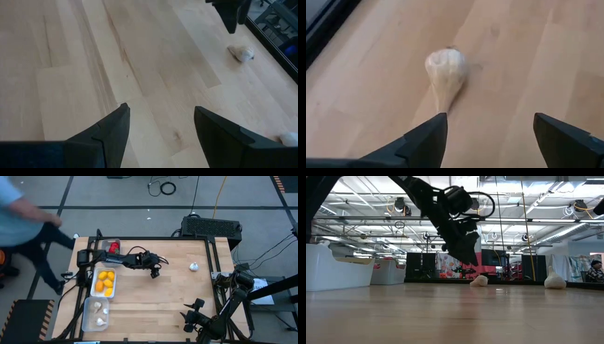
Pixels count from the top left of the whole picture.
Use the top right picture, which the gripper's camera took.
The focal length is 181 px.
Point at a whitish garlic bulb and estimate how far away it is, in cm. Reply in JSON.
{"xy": [444, 71], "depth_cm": 16.3}
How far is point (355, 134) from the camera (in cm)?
18.8
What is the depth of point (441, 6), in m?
0.238
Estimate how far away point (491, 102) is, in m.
0.184
